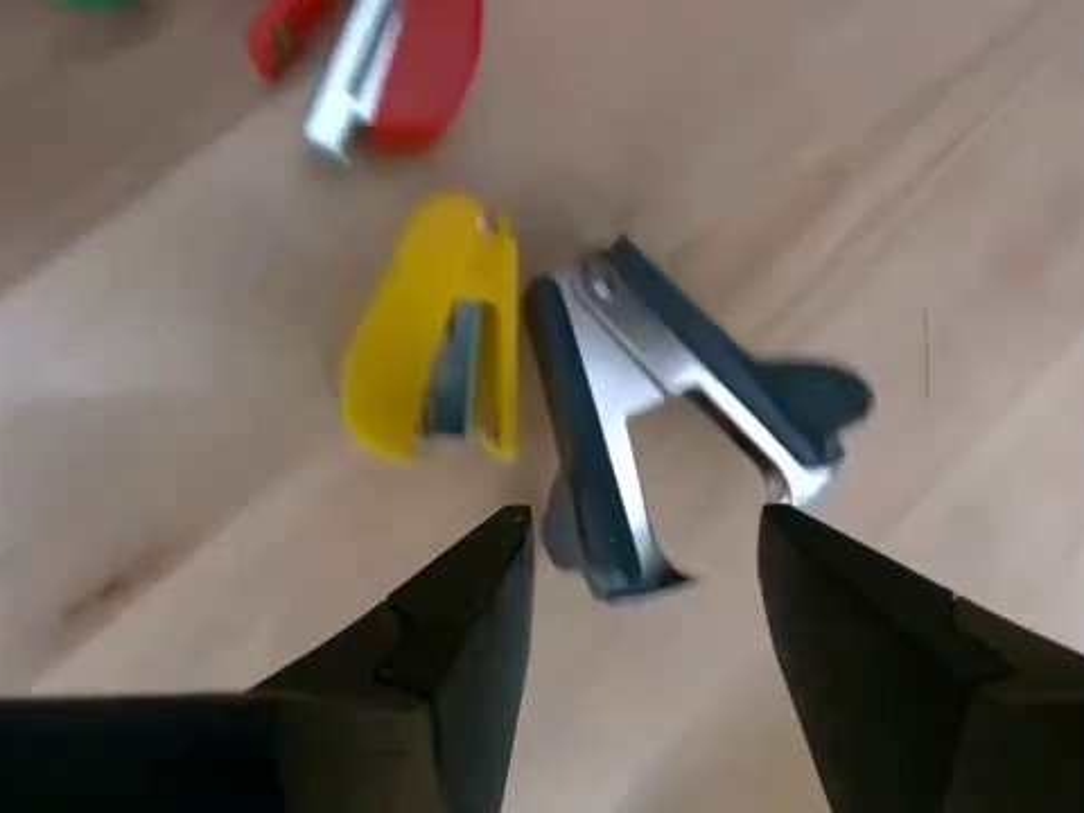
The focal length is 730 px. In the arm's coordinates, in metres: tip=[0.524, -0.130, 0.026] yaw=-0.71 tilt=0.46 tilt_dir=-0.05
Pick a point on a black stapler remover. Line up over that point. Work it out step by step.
Black stapler remover: pixel (613, 389)
Going straight down, the gripper lands at: (653, 528)
Offset right in the image: about -0.004 m
Offset up in the image: about 0.020 m
Image right, in the arm's axes = (cos(yaw), sin(yaw)) = (cos(-0.71), sin(-0.71)) = (0.758, -0.652)
Image up, in the arm's axes = (-sin(yaw), cos(yaw)) = (0.652, 0.758)
Move = offset right * image right + offset up * image up = -0.004 * (0.758, -0.652) + 0.020 * (0.652, 0.758) = (0.010, 0.018) m
Goal = tip + move = (0.524, -0.130) + (0.010, 0.018) = (0.534, -0.112) m
Length of the move = sqrt(0.010^2 + 0.018^2) = 0.021 m
Lined up to begin with (within 0.02 m)? 0.021 >= 0.02, so no
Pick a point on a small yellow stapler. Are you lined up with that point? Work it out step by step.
Small yellow stapler: pixel (439, 351)
Going straight down, the gripper lands at: (653, 528)
Offset right in the image: about -0.031 m
Offset up in the image: about 0.026 m
Image right, in the arm's axes = (cos(yaw), sin(yaw)) = (cos(-0.71), sin(-0.71)) = (0.758, -0.652)
Image up, in the arm's axes = (-sin(yaw), cos(yaw)) = (0.652, 0.758)
Move = offset right * image right + offset up * image up = -0.031 * (0.758, -0.652) + 0.026 * (0.652, 0.758) = (-0.007, 0.040) m
Goal = tip + move = (0.524, -0.130) + (-0.007, 0.040) = (0.517, -0.090) m
Length of the move = sqrt((-0.007)^2 + 0.040^2) = 0.041 m
Lined up (within 0.02 m)? 0.041 >= 0.02, so no
